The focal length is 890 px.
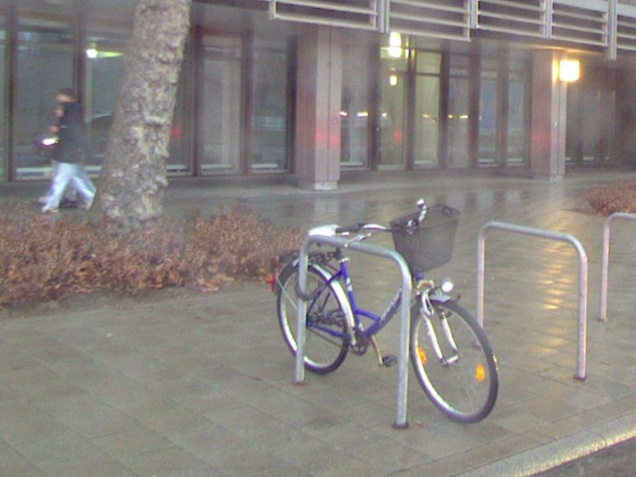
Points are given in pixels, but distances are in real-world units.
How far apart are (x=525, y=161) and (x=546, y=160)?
140 inches

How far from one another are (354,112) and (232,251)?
13831mm

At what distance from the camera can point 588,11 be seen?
19.7m

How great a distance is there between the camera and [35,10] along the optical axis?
16.1 m

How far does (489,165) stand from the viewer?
2412 cm

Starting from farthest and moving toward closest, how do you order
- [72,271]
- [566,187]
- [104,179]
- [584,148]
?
[584,148] → [566,187] → [104,179] → [72,271]

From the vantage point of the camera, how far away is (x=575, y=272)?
886 centimetres

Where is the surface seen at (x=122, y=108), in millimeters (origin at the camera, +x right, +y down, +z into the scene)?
(-1854, -1209, 8580)

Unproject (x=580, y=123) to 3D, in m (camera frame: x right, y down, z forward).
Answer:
(8.15, -3.41, 26.85)

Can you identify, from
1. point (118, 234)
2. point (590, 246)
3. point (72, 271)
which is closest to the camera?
point (118, 234)

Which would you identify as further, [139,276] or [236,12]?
[236,12]

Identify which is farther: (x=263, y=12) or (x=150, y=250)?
(x=263, y=12)

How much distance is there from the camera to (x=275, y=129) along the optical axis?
23390 millimetres

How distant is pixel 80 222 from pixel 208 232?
3.66 ft

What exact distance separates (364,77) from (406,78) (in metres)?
1.16

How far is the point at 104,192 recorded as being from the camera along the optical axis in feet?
28.4

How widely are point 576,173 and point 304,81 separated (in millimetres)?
9980

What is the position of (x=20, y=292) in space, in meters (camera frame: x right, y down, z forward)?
(-2.25, 0.38, 7.03)

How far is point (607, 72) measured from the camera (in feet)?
89.7

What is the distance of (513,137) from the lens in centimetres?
2741

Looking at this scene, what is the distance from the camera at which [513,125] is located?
27.4 metres

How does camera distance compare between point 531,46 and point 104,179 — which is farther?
point 531,46

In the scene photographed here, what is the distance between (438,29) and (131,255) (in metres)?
10.9
